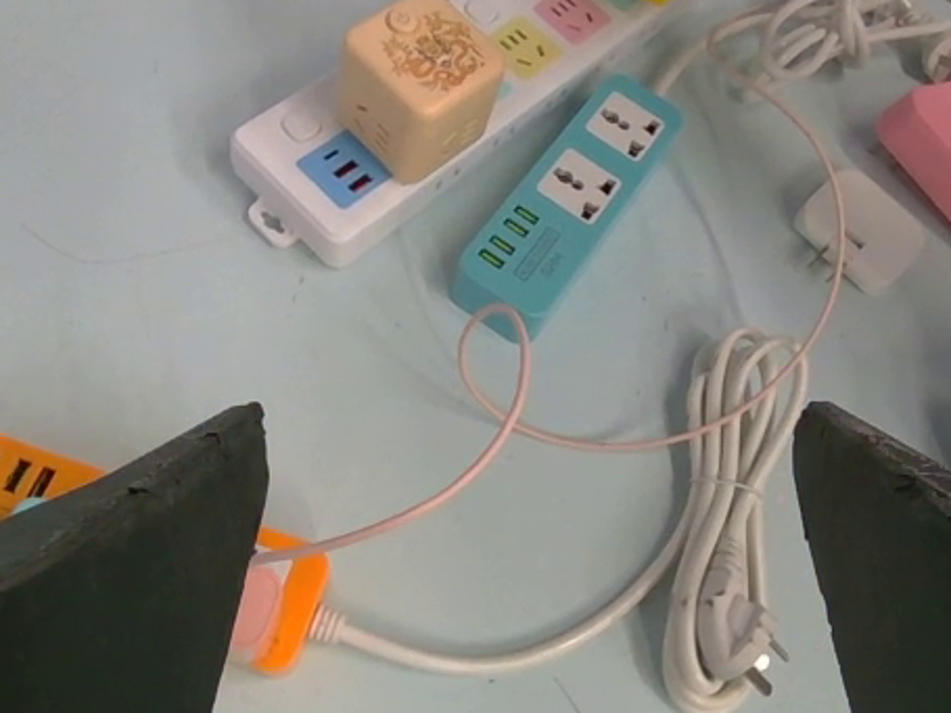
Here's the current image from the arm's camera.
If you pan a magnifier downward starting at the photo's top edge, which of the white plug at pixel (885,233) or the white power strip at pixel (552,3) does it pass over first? the white power strip
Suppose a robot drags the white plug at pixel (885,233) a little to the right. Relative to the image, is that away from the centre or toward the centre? away from the centre
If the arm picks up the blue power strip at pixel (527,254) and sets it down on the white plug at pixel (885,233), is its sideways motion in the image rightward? yes
